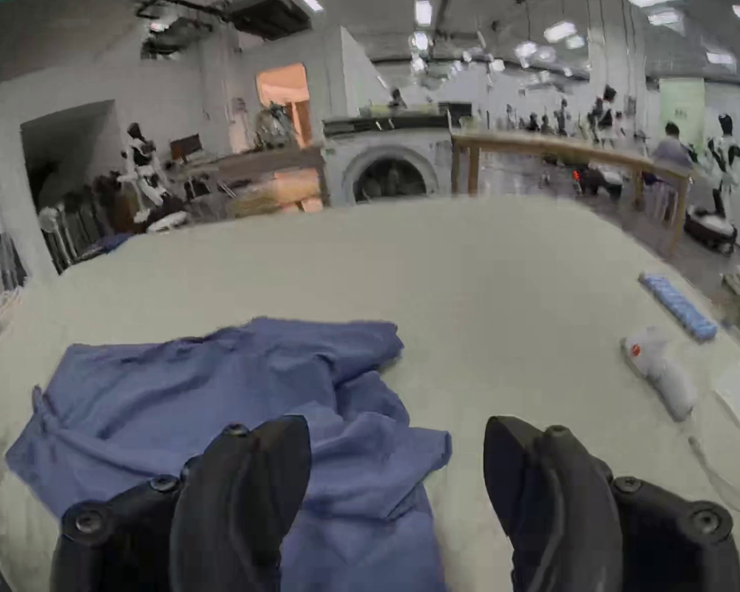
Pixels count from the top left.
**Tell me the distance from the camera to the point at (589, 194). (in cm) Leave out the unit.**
292.1

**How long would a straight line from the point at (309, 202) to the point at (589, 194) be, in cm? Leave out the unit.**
363.0

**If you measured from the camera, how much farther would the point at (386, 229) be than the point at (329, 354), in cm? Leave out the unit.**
38.6

